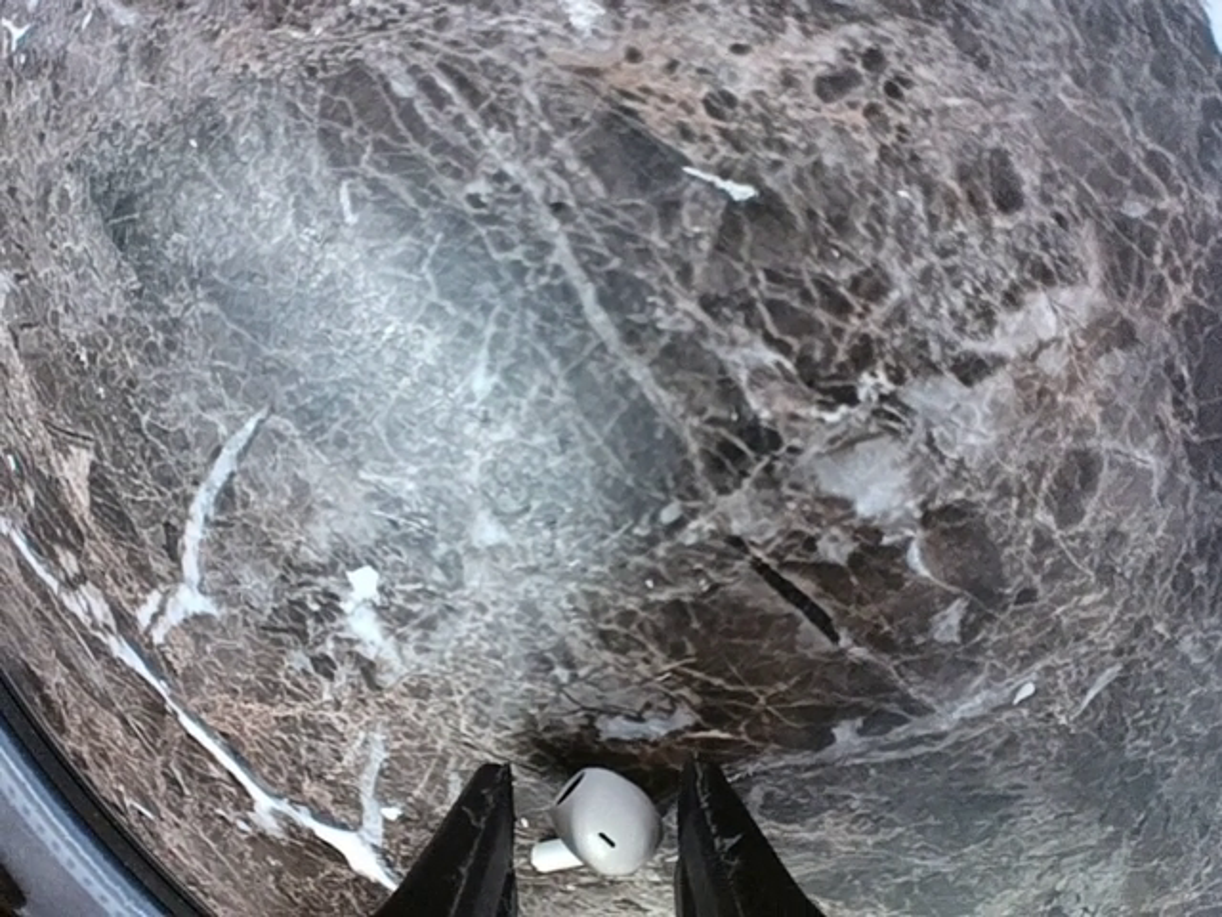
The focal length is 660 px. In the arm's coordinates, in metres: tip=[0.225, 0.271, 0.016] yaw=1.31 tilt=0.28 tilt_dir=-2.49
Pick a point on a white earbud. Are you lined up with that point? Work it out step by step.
White earbud: pixel (604, 820)
Going straight down, the gripper lands at: (595, 792)
Gap right in the image ≈ 0.002 m
Gap up in the image ≈ 0.001 m
Image right, in the arm's axes = (cos(yaw), sin(yaw)) = (cos(1.31), sin(1.31)) = (0.258, 0.966)
Image up, in the arm's axes = (-sin(yaw), cos(yaw)) = (-0.966, 0.258)
Move = gap right × image right + gap up × image up = 0.002 × (0.258, 0.966) + 0.001 × (-0.966, 0.258) = (0.000, 0.002) m
New position = tip + move = (0.225, 0.271) + (0.000, 0.002) = (0.225, 0.273) m
Length of the move = √(0.000² + 0.002²) = 0.002 m
Lined up (within 0.02 m)? 0.002 < 0.02, so yes
